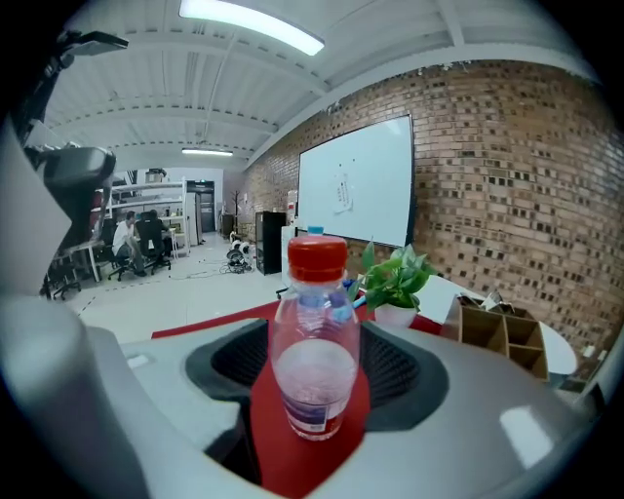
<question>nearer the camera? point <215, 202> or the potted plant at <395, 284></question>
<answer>The potted plant at <395, 284>.</answer>
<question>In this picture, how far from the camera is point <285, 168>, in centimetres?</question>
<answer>240.1 centimetres.</answer>
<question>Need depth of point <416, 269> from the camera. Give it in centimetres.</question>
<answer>25.2 centimetres.</answer>
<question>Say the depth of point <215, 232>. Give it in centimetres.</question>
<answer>542.7 centimetres.</answer>
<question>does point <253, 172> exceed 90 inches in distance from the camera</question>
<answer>Yep.</answer>
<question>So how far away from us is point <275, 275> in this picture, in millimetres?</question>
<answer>2541 millimetres.</answer>
